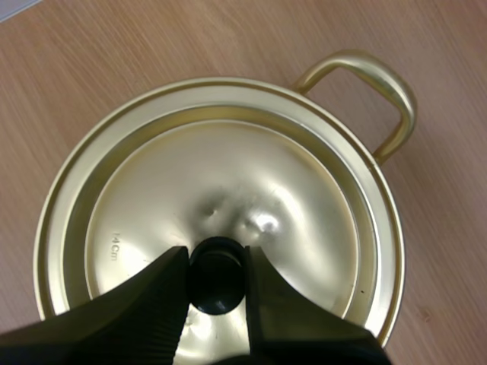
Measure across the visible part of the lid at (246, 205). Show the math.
Physical span ≈ 16.2 cm
Opposite edges: (51, 190), (397, 217)
Apparent span = √((397 − 51)² + (217 − 190)²) = 347 px
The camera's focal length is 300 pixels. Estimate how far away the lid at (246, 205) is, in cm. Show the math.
Distance = focal length × physical span / apparent span = 300 × 16.2 / 347 = 14.0 cm
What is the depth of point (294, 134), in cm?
14.1
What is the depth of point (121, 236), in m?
0.14
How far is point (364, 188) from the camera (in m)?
0.14
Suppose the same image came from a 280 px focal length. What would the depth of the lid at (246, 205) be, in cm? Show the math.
Distance = focal length × physical span / apparent span = 280 × 16.2 / 347 = 13.1 cm
